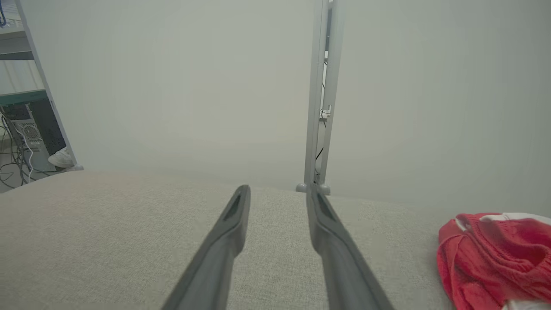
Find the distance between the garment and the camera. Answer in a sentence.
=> The depth of the garment is 21.1 cm.
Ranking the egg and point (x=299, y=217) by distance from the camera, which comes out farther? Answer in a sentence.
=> I can't see the egg here.
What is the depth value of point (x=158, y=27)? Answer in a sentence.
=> Relative to the camera, point (x=158, y=27) sits at a depth of 60.6 cm.
